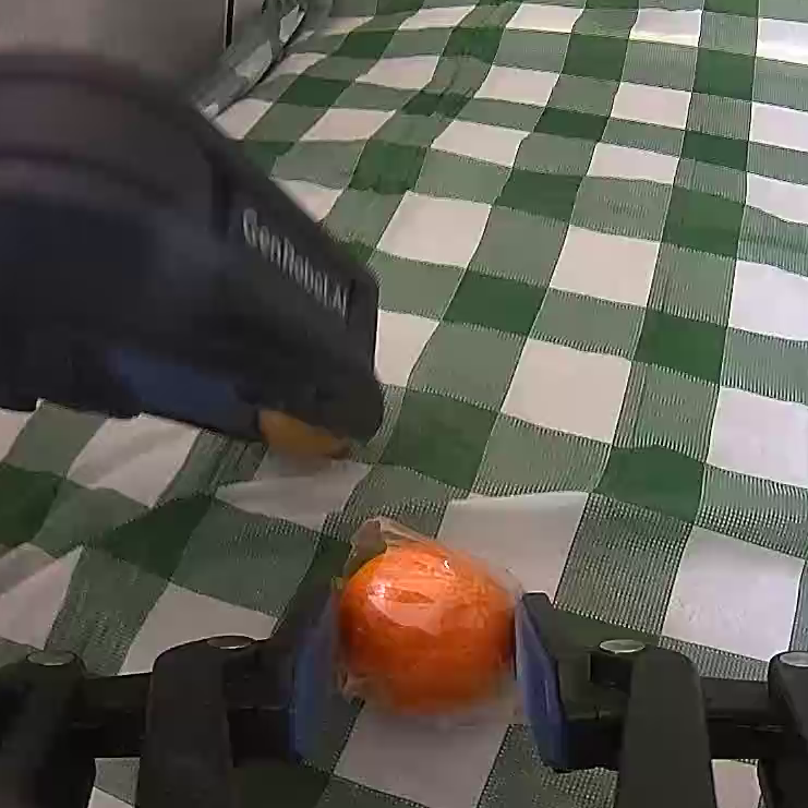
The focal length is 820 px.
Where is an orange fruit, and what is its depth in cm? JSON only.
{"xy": [426, 623], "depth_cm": 12.6}
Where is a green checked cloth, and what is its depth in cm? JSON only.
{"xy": [791, 96], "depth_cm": 32.3}
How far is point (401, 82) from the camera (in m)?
0.357
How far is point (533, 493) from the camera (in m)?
0.215
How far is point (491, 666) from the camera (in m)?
0.129
